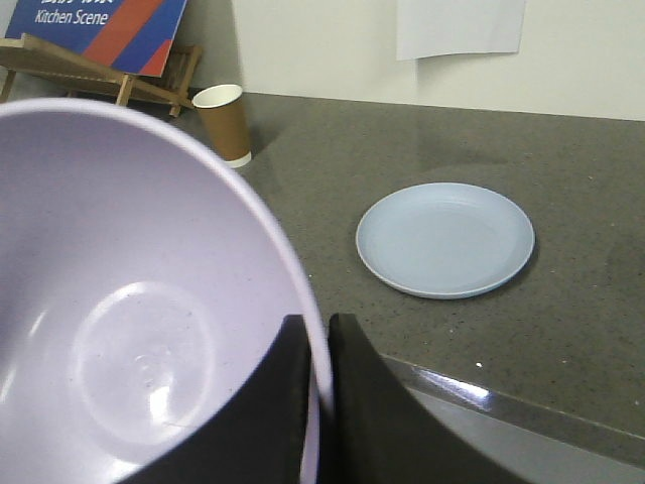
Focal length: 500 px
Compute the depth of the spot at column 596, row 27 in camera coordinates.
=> 80.9 centimetres.
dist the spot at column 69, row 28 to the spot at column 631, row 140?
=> 115.4 centimetres.
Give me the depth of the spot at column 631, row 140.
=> 81.7 centimetres.
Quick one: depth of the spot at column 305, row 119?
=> 106.9 centimetres.
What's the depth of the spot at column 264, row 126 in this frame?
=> 106.9 centimetres.
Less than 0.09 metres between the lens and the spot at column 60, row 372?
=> Nope.
